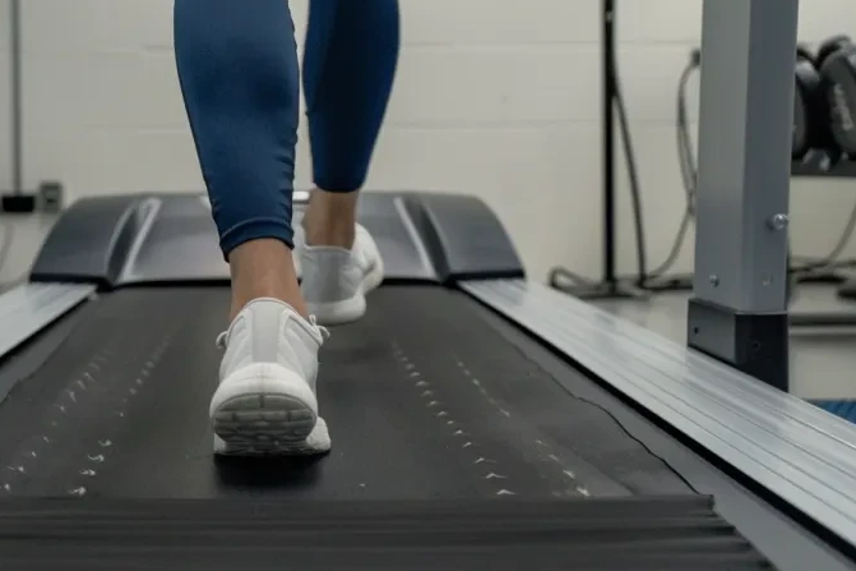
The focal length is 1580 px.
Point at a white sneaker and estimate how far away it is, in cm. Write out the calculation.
Position in the image: (269, 385)
Edge pixels: (267, 455), (272, 298)
Size in the image = √((272 − 267)² + (455 − 298)²) = 157 px
True size ≈ 12.0 cm
Depth = focal length × true size ÷ size in the image = 1580 × 12.0 ÷ 157 = 120.8 cm
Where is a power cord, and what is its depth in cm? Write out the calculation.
Position in the image: (684, 173)
Edge pixels: (661, 290), (694, 50)
Size in the image = √((694 − 661)² + (290 − 50)²) = 242 px
True size ≈ 51.0 cm
Depth = focal length × true size ÷ size in the image = 1580 × 51.0 ÷ 242 = 333.0 cm
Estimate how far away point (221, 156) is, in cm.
125.6
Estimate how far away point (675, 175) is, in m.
3.35
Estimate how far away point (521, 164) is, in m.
3.35
